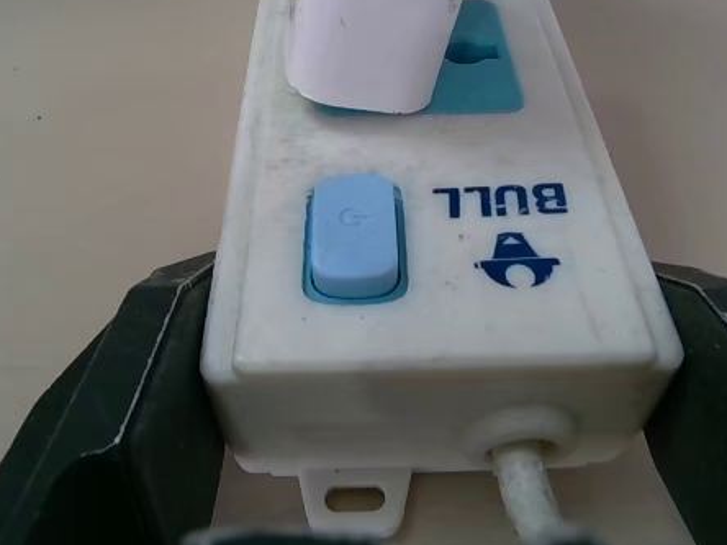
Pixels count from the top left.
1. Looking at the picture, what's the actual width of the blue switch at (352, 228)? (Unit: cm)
1.1 cm
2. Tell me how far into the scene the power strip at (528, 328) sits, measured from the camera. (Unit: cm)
7.3 cm
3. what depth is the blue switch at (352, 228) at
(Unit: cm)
7.8 cm
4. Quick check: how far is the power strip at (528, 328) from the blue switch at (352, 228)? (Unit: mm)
23 mm
